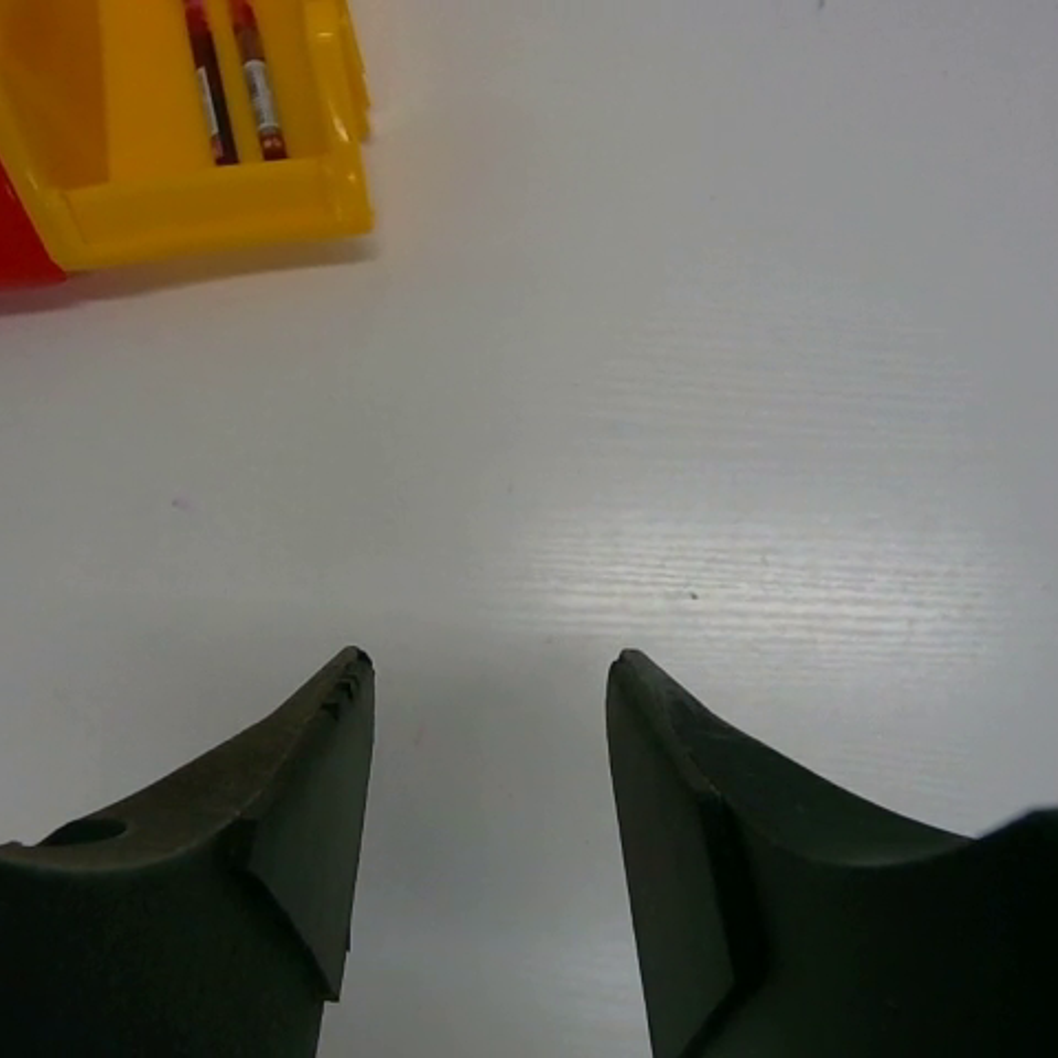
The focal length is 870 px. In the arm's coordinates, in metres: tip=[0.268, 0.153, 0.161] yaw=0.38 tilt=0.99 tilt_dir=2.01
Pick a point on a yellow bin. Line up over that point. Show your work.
Yellow bin: pixel (80, 87)
Where the gripper would land: (536, 668)
Error right in the picture ≈ -0.169 m
Error up in the picture ≈ 0.221 m
Picture right, in the arm's axes = (cos(yaw), sin(yaw)) = (cos(0.38), sin(0.38)) = (0.929, 0.371)
Picture up, in the arm's axes = (-sin(yaw), cos(yaw)) = (-0.371, 0.929)
Move = error right * picture right + error up * picture up = -0.169 * (0.929, 0.371) + 0.221 * (-0.371, 0.929) = (-0.239, 0.143) m
New position = tip + move = (0.268, 0.153) + (-0.239, 0.143) = (0.029, 0.296) m
Distance to move = sqrt((-0.239)^2 + 0.143^2) = 0.279 m
Already lined up (within 0.02 m)? 0.279 >= 0.02, so no
